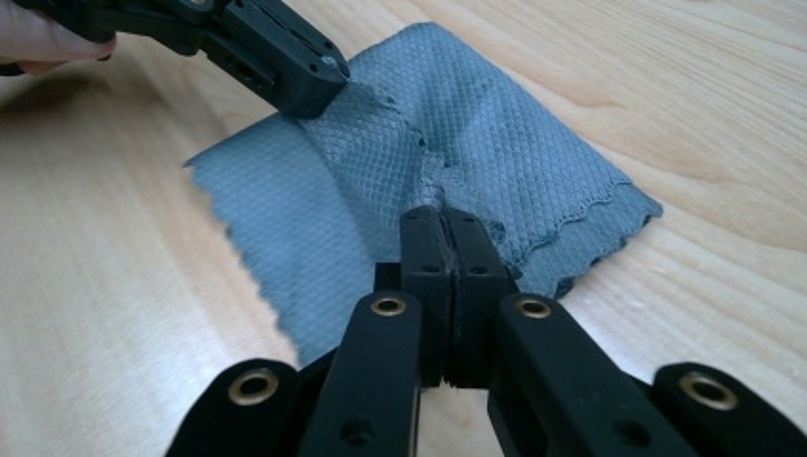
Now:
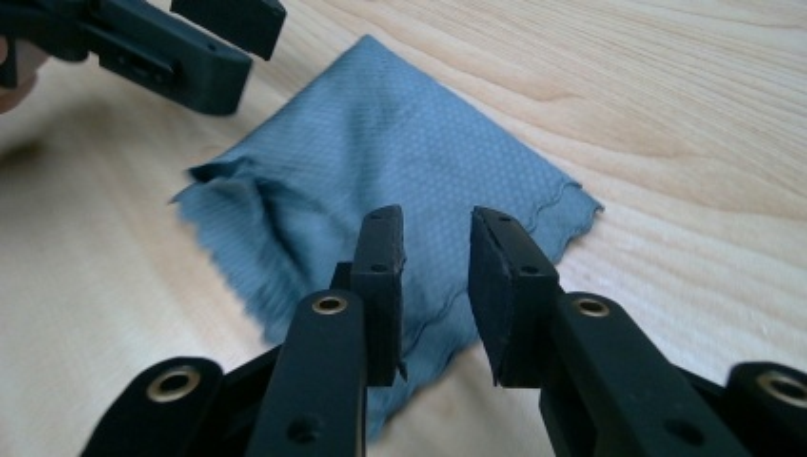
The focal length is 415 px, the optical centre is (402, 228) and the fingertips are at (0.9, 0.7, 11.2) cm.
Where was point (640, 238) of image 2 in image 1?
[675, 262]
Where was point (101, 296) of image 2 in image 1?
[107, 259]
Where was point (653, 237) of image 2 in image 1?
[689, 262]
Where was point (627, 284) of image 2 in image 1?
[658, 309]
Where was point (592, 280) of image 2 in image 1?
[623, 301]
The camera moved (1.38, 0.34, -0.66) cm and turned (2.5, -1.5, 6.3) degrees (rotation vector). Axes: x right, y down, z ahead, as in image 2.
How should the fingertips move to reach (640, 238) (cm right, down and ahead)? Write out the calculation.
Match in image 1: (675, 262)
Lens distortion: small
Without the rotation = (675, 262) rotated by (-2.5, 1.5, -6.3) degrees = (695, 250)
Disparity in x = 695 - 640 = 55 px
Pixels from centre = 695 - 402 = 293 px
Depth = (focal length · move right - pixels from centre · move ahead) / disparity = (415 · 1.38 - 293 · (-0.66)) / 55 = (572.7 - (-193.38)) / 55 = 766.08 / 55 = 13.9 cm
Right of the camera = (x - centre x) · depth / focal length = (640 - 402) · 13.9 / 415 = 8.0 cm
Down from the camera = (y - centre y) · depth / focal length = (238 - 228) · 13.9 / 415 = 0.3 cm
Offset = (right, down, depth) - fingertips = (8.0, 0.3, 13.9) - (0.9, 0.7, 11.2) = (7.1, -0.4, 2.7) cm
Between the fingers? no
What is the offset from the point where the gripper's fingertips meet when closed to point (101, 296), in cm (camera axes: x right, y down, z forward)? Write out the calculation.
Match in image 1: (107, 259)
Lens distortion: small
Without the rotation = (107, 259) rotated by (-2.5, 1.5, -6.3) degrees = (127, 308)
Disparity in x = 127 - 101 = 26 px
Pixels from centre = 127 - 402 = -275 px
Depth = (focal length · move right - pixels from centre · move ahead) / disparity = (415 · 1.38 - (-275) · (-0.66)) / 26 = (572.7 - 181.5) / 26 = 391.2 / 26 = 15.0 cm
Right of the camera = (x - centre x) · depth / focal length = (101 - 402) · 15.0 / 415 = -10.9 cm
Down from the camera = (y - centre y) · depth / focal length = (296 - 228) · 15.0 / 415 = 2.5 cm
Offset = (right, down, depth) - fingertips = (-10.9, 2.5, 15.0) - (0.9, 0.7, 11.2) = (-11.8, 1.8, 3.8) cm
Between the fingers? no
